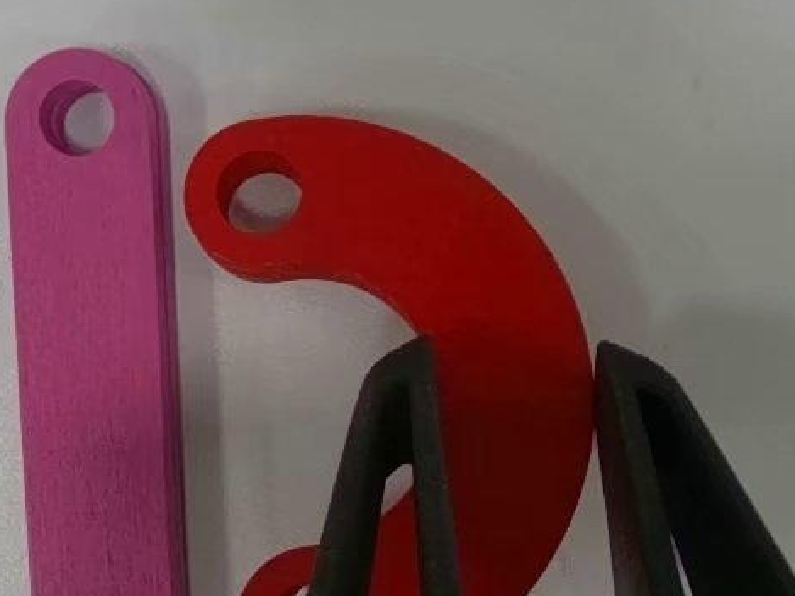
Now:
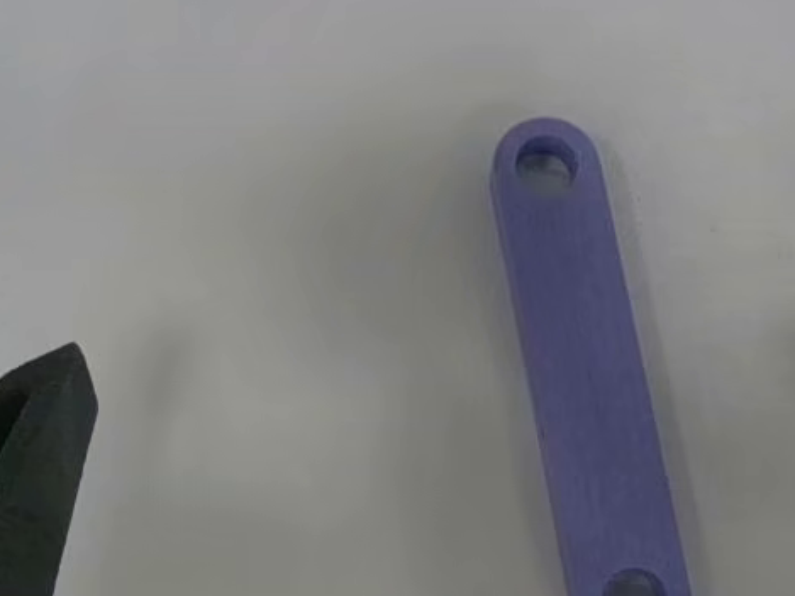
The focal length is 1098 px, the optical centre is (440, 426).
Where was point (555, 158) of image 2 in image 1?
out of view
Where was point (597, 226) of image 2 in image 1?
out of view
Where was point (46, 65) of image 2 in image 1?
out of view
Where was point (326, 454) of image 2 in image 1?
out of view
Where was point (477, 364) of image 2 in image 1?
out of view
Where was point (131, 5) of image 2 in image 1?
out of view
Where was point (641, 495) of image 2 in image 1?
out of view
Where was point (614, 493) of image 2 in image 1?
out of view
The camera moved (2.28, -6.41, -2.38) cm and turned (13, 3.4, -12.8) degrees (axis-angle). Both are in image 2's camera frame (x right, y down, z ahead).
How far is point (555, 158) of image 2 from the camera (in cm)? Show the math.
Same point in image 1: out of view, so can't triangulate
Depth ≈ 18.5 cm
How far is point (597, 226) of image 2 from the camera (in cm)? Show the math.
Same point in image 1: out of view, so can't triangulate
Depth ≈ 17.8 cm
